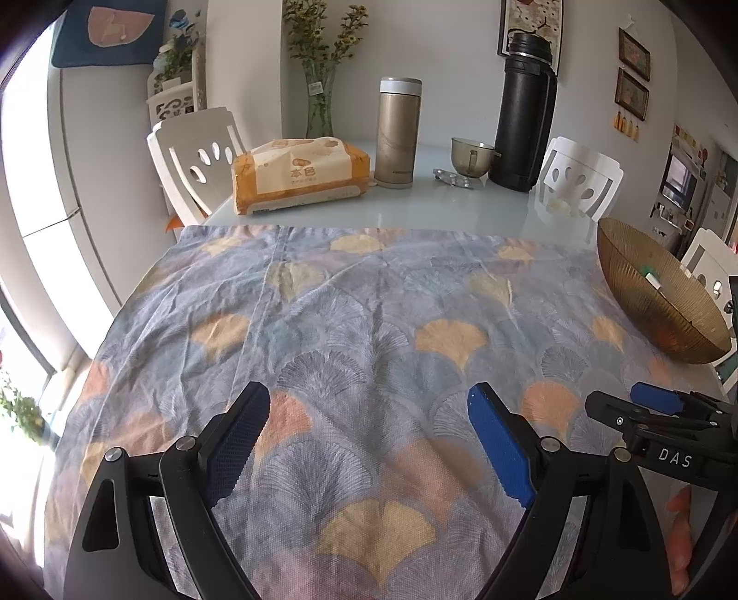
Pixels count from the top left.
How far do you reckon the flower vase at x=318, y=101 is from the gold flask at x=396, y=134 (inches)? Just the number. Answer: 20.1
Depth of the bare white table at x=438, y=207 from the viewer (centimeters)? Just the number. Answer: 39.5
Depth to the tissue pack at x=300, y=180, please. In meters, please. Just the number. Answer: 0.347
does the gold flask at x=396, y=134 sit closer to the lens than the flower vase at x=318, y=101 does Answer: yes
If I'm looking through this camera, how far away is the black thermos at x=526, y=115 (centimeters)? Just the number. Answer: 41.4
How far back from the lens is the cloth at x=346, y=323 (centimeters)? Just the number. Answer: 20.9
